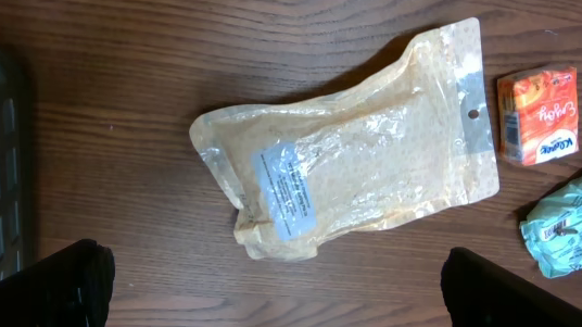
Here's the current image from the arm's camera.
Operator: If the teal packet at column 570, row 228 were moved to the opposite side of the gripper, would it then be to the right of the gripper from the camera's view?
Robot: no
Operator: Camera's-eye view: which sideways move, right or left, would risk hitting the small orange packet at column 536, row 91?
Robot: right
